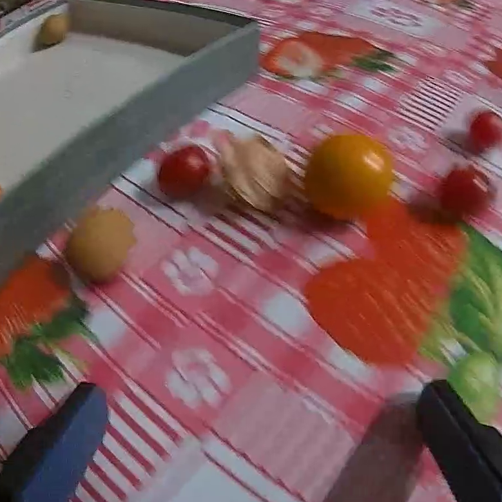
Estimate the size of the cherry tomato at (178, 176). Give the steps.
Actual size ~ 2.3 cm
Edges: (163, 192), (205, 150)
Size in the image = sqrt((205 - 163)**2 + (192 - 150)**2) = 59 px
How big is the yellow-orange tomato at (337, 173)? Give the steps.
Actual size ~ 3.1 cm
Edges: (306, 166), (390, 187)
Size in the image = sqrt((390 - 306)**2 + (187 - 166)**2) = 87 px
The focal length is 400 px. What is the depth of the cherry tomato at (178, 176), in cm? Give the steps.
Distance from the camera = focal length * actual size / size in the image = 400 * 2.3 / 59 = 15.6 cm
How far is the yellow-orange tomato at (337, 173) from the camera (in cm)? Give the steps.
Distance from the camera = focal length * actual size / size in the image = 400 * 3.1 / 87 = 14.3 cm
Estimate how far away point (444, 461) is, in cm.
8.7
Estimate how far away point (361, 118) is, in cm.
18.9
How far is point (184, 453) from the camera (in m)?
0.11
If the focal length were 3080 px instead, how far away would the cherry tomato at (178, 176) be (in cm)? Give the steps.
Distance from the camera = focal length * actual size / size in the image = 3080 * 2.3 / 59 = 120.1 cm
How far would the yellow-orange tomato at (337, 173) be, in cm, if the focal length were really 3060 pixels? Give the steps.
Distance from the camera = focal length * actual size / size in the image = 3060 * 3.1 / 87 = 109.0 cm
